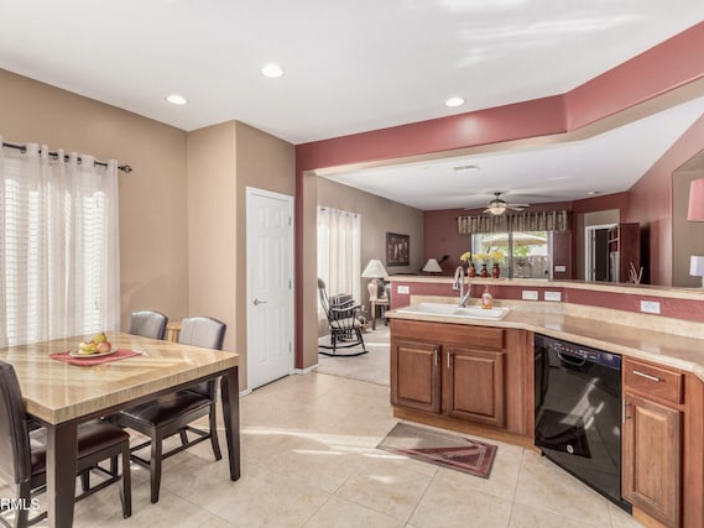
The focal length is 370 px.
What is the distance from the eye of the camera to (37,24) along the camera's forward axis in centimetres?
207

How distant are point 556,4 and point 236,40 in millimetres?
1752

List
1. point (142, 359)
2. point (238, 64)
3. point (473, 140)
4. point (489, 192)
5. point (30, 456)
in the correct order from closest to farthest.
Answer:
point (30, 456) < point (142, 359) < point (238, 64) < point (473, 140) < point (489, 192)

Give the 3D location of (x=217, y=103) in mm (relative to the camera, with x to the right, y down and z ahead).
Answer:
(-1135, -1352, 3125)

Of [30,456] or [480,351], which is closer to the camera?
[30,456]

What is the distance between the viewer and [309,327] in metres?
4.39

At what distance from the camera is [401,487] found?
220 centimetres

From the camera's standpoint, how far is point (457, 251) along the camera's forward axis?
9.29 m

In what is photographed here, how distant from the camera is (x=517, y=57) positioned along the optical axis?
94.2 inches

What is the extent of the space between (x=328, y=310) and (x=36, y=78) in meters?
3.93

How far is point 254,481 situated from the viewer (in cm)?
224

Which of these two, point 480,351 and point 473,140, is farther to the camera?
point 473,140

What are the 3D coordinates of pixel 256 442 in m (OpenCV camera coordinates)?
(-0.69, 1.30, 2.71)

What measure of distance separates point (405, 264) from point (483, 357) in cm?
585

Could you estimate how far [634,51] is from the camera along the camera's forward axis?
2.31m

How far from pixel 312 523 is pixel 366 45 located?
106 inches

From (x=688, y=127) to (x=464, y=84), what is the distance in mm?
2518

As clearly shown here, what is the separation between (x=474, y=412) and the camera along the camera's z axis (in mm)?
2769

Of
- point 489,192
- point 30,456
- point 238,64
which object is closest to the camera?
point 30,456

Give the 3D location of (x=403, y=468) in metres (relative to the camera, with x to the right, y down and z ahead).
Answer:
(0.33, 1.31, 2.40)

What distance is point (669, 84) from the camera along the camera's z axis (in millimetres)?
2184

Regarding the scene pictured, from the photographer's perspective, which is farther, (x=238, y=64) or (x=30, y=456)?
(x=238, y=64)

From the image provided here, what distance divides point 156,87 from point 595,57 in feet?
10.1
